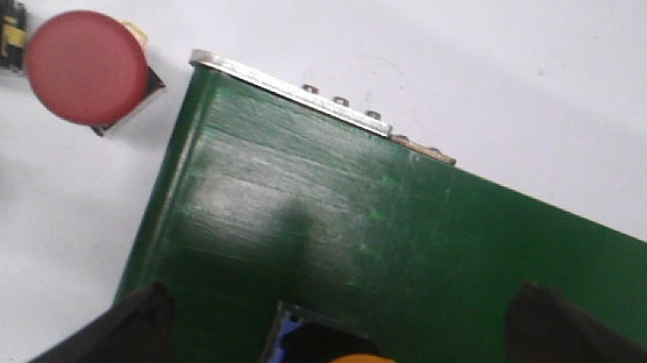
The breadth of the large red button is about 4 cm.
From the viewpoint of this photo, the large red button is 19 cm away.
